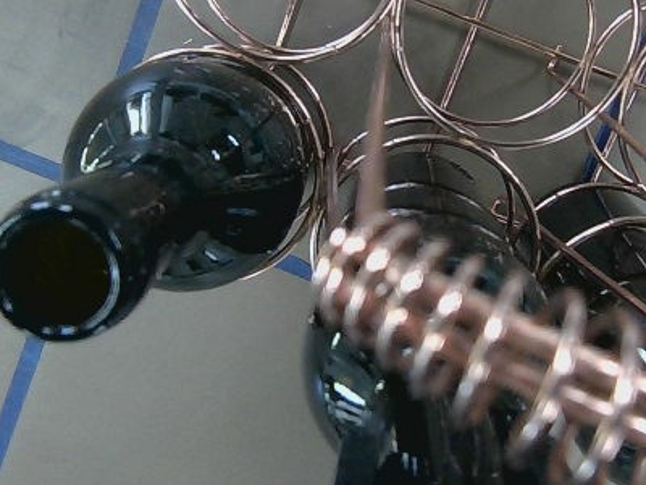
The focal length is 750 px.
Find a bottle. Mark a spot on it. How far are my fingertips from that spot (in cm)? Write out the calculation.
Where the fingertips would meet: pixel (447, 483), depth: about 16.0 cm
Bottle: pixel (184, 189), depth: about 17.6 cm
Ahead = object depth - fingertip depth = 17.6 - 16.0 = 1.6 cm
Right of the fingertips: about -6.1 cm
Down from the fingertips: about -6.3 cm
Total distance = sqrt(ahead^2 + right^2 + down^2) = sqrt(1.6^2 + (-6.1)^2 + (-6.3)^2) = 8.9 cm
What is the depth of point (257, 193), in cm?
21.2
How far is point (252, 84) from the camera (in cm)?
22.1
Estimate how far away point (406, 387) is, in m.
0.166
